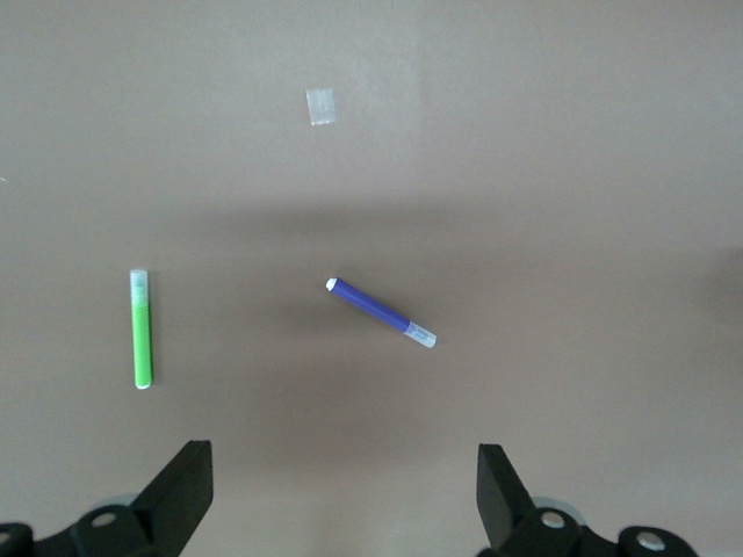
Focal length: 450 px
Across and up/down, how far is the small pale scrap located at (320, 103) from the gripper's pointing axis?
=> Left: 40 millimetres and up: 205 millimetres
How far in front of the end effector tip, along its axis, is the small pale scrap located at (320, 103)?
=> 266 millimetres
